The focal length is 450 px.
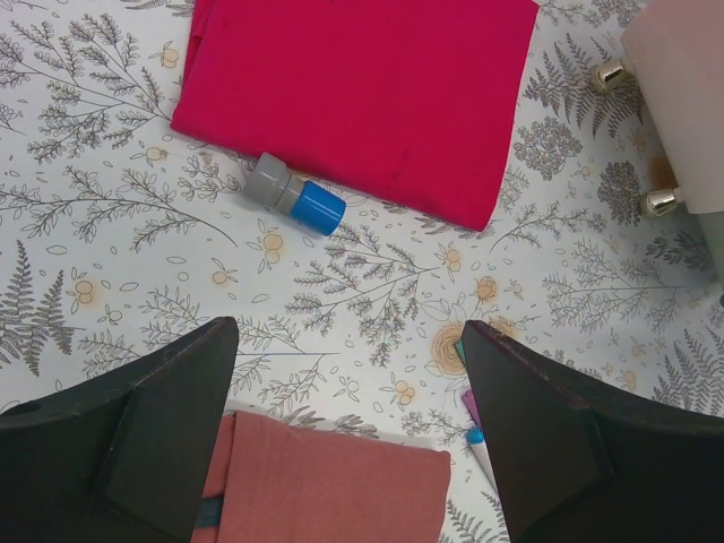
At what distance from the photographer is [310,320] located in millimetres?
304

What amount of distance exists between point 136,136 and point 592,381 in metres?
0.289

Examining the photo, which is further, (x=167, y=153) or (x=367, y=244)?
(x=367, y=244)

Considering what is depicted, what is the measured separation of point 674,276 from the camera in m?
0.420

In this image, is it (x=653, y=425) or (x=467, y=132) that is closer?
(x=653, y=425)

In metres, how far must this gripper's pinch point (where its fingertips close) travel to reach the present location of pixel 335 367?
0.163

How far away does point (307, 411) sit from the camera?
0.297 meters

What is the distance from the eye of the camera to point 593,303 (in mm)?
384

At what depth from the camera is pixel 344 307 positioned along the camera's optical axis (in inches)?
12.30

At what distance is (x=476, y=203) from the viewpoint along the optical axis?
339 millimetres

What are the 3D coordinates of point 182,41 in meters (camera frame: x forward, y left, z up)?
(0.296, 0.115, 0.158)

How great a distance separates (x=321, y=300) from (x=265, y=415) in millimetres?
84

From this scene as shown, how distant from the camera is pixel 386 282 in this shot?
0.325 meters

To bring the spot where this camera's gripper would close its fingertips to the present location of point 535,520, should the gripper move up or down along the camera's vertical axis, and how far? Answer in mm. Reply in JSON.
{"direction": "down", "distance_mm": 34}

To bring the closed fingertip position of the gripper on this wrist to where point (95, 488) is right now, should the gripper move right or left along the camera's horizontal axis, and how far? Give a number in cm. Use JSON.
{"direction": "left", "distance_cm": 4.0}

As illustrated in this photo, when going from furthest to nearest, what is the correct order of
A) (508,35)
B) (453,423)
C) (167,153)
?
(508,35) → (453,423) → (167,153)

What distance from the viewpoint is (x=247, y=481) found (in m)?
0.256

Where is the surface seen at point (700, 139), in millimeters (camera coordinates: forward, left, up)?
(335, -266, 104)

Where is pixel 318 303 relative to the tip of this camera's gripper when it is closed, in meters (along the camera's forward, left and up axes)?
(0.158, 0.023, -0.001)

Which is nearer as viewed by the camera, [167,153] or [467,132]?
[167,153]

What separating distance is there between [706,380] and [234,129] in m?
0.476

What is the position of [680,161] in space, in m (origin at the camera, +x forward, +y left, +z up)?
(0.360, -0.269, 0.094)

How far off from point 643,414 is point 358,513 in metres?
0.245

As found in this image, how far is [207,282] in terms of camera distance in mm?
285

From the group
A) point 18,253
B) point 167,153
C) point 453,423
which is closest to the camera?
point 18,253

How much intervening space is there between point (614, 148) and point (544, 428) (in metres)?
0.412

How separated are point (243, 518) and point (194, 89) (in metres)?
0.262
